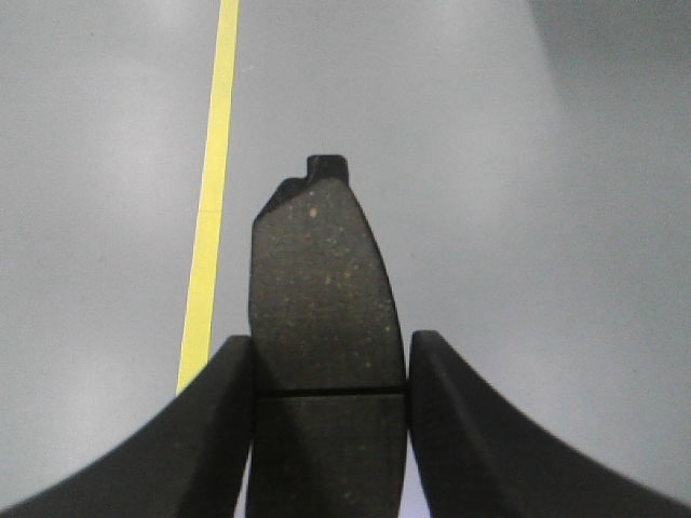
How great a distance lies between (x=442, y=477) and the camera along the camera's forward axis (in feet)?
0.308

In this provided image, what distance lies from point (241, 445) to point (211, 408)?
0.018 m

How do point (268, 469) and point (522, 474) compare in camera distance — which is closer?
point (522, 474)

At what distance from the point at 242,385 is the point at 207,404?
0.52 inches

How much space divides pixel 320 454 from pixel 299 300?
0.106 feet

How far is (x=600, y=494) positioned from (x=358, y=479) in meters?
0.059

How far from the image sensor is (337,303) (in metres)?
0.118

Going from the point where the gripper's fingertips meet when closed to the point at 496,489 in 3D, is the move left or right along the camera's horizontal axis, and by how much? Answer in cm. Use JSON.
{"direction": "right", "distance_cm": 2.0}

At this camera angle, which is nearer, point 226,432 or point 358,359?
point 226,432

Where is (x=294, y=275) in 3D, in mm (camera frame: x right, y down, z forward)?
(-8, 9, 120)

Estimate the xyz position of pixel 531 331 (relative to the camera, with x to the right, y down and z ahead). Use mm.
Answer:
(423, 200, 1130)

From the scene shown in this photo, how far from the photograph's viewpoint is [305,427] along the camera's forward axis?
11.3 centimetres

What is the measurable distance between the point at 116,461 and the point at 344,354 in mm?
54

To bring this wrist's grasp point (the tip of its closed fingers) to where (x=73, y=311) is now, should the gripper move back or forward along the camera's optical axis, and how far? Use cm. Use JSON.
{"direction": "forward", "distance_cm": 105.2}

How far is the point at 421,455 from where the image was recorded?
0.351 feet

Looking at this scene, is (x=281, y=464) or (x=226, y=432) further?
(x=281, y=464)

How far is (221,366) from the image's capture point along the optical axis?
0.323ft

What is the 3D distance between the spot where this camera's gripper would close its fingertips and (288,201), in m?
0.041

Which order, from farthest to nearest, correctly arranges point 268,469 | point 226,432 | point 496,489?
point 268,469 > point 226,432 > point 496,489

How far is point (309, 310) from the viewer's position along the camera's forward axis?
11.8cm

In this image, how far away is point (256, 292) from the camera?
0.394ft

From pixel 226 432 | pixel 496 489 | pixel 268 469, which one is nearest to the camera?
pixel 496 489

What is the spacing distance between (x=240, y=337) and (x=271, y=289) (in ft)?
0.044

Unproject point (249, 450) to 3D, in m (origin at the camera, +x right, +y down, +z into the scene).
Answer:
(-0.017, 0.043, 0.109)

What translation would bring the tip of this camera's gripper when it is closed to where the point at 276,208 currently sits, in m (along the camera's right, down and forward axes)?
(-0.013, -0.037, 0.007)

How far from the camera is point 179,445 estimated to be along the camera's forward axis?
0.074 m

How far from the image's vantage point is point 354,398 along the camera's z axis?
0.114 m
